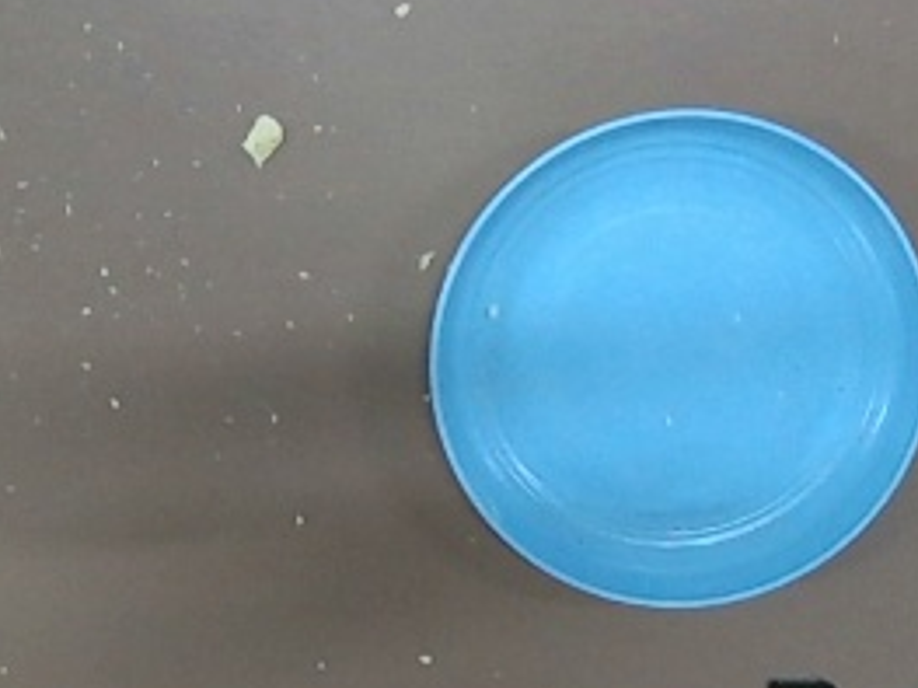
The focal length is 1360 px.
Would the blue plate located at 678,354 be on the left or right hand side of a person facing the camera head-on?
Left.
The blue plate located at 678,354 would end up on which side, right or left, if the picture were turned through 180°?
Left.
